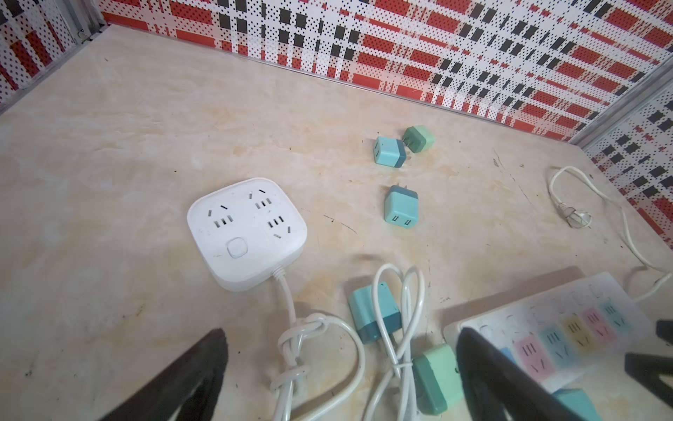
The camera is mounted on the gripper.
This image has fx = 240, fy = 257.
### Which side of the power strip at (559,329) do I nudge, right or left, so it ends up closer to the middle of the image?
right

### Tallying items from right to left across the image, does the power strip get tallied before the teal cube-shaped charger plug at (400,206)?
yes

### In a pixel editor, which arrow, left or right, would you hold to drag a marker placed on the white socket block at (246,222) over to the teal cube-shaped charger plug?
right

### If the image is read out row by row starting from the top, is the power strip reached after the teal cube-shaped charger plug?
yes

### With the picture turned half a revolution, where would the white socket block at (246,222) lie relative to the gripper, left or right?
right

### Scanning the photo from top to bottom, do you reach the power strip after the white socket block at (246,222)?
yes

